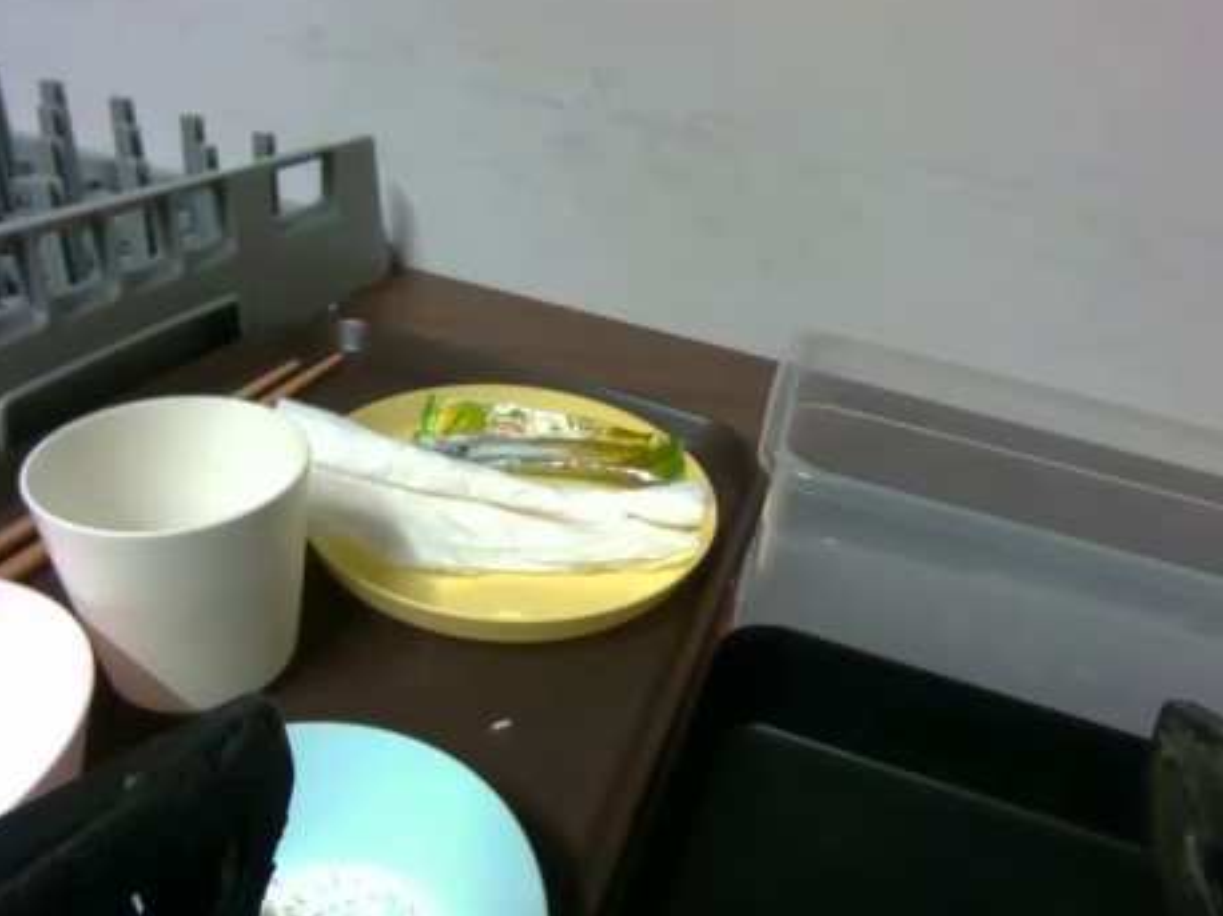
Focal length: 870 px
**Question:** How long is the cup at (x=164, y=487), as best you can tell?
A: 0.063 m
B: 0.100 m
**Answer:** B

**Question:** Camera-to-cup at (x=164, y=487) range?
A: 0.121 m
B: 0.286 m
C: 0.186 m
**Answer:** B

